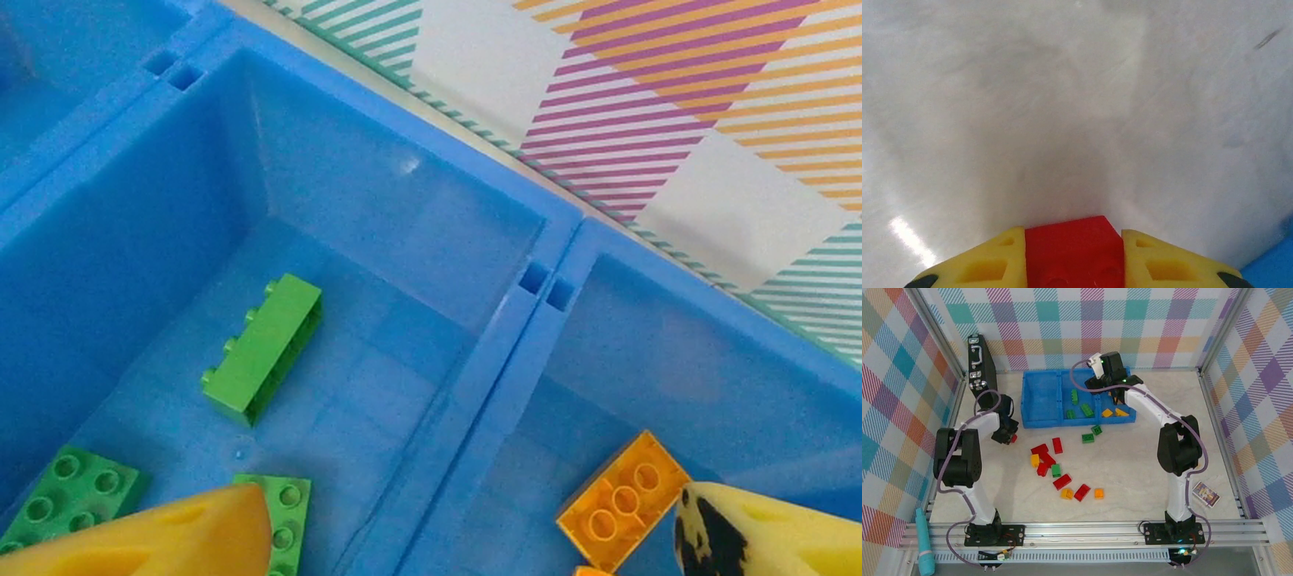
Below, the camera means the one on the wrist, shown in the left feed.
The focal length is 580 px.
depth to the divider near (493, 384) (mm) ... 182
the divider near (493, 384) side-to-side offset (mm) ... right 7
